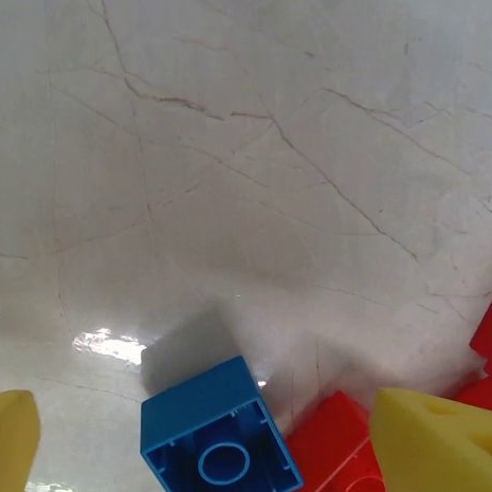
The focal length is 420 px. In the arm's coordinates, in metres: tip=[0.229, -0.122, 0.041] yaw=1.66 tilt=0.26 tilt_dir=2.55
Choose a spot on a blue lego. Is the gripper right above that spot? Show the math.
Blue lego: at (212, 443)
Spot straight below the gripper: (187, 355)
Error right in the picture ≈ 0.003 m
Error up in the picture ≈ -0.014 m
Picture right, in the arm's axes = (cos(yaw), sin(yaw)) = (cos(1.66), sin(1.66)) = (-0.089, 0.996)
Picture up, in the arm's axes = (-sin(yaw), cos(yaw)) = (-0.996, -0.089)
Move = error right * picture right + error up * picture up = 0.003 * (-0.089, 0.996) + (-0.014) * (-0.996, -0.089) = (0.014, 0.004) m
Target = tip + move = (0.229, -0.122) + (0.014, 0.004) = (0.243, -0.118) m
Distance to move = sqrt(0.014^2 + 0.004^2) = 0.015 m
Lined up (within 0.02 m)? 0.015 < 0.02, so yes
